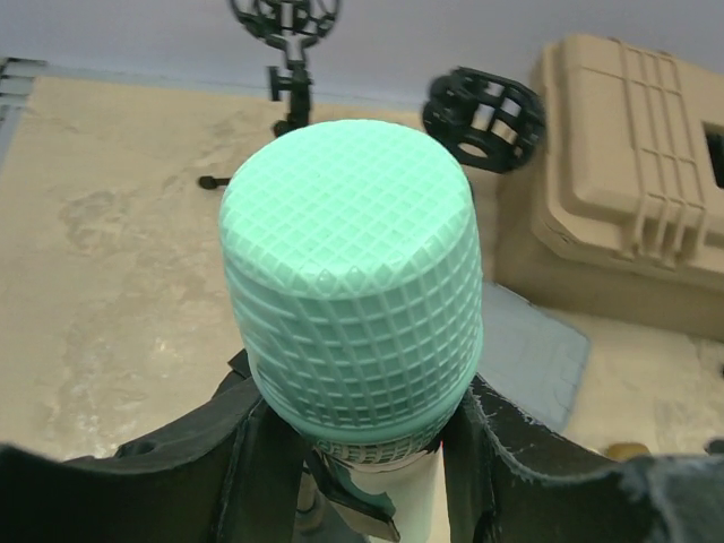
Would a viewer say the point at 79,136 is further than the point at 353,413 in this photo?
Yes

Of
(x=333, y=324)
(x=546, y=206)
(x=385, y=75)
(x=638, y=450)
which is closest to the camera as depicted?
(x=333, y=324)

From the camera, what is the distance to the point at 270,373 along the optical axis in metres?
0.088

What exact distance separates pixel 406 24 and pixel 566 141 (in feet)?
0.954

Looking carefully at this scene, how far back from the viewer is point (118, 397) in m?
0.460

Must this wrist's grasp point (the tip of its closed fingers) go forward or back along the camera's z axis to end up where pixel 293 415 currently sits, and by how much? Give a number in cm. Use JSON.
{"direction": "back", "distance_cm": 5.5}

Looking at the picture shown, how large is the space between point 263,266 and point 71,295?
0.504 metres

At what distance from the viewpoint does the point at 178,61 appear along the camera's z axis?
640 millimetres

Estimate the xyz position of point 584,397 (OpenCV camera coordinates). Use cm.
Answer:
(24.5, 13.9, 51.3)

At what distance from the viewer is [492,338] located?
0.479 meters

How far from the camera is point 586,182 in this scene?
1.213 ft

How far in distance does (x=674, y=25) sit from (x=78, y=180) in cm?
74.1

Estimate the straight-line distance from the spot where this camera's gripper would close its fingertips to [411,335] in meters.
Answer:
0.072

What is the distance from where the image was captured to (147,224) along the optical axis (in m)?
0.544

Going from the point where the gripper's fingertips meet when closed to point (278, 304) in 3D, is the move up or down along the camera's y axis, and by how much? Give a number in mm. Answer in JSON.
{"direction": "up", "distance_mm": 21}

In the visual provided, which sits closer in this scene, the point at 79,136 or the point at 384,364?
the point at 384,364

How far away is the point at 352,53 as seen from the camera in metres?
0.628

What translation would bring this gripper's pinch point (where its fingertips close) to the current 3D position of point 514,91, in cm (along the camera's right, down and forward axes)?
(12.6, -18.0, 25.8)

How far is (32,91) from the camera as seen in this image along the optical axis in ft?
1.998

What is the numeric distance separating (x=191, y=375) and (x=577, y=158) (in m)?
0.399

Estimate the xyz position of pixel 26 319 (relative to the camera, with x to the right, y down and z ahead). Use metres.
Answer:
(-0.315, 0.046, 0.482)

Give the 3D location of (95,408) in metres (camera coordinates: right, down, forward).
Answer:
(-0.238, 0.124, 0.454)

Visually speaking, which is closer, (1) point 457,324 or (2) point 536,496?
(2) point 536,496

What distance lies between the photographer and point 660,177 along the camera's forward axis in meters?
0.378

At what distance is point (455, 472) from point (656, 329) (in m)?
0.579

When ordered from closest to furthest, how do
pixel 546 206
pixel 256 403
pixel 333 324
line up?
pixel 333 324, pixel 256 403, pixel 546 206

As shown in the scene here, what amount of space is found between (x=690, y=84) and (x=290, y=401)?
1.719 feet
